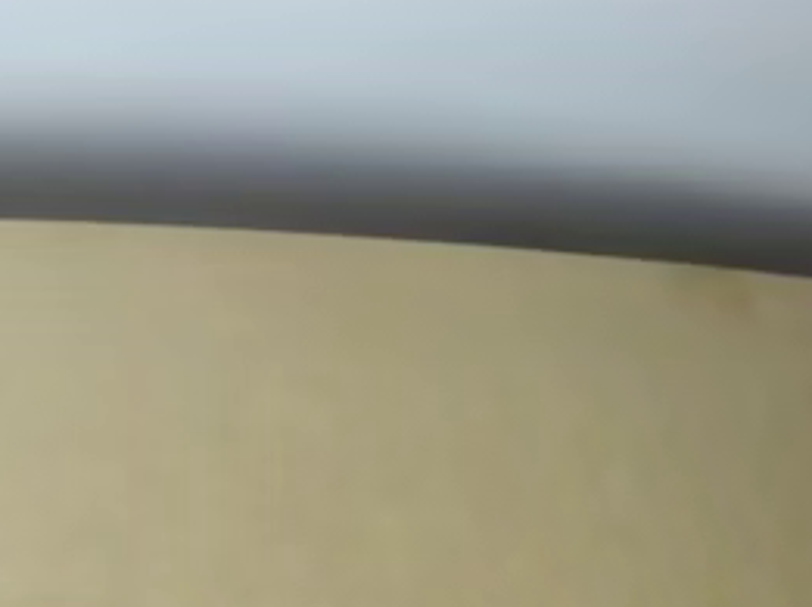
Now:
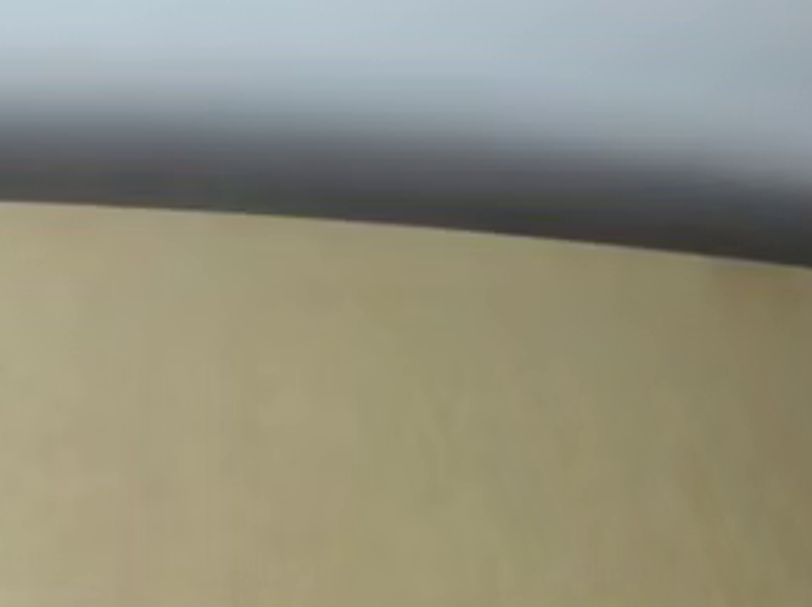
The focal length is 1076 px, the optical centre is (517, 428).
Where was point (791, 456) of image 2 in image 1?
[753, 453]
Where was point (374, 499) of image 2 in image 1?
[357, 497]
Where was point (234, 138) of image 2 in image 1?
[221, 157]
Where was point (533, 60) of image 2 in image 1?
[506, 79]
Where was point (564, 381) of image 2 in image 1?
[535, 385]
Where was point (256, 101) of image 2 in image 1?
[241, 121]
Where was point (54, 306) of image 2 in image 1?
[54, 318]
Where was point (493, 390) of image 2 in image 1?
[467, 394]
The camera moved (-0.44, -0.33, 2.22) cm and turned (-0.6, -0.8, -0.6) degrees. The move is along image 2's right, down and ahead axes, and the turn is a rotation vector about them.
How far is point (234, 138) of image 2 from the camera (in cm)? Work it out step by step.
Match in image 1: (221, 157)
Lens distortion: too large to triangulate
Estimated depth ~ 48.8 cm
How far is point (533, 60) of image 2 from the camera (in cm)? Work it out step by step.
Match in image 1: (506, 79)
Lens distortion: too large to triangulate
Estimated depth ~ 47.6 cm
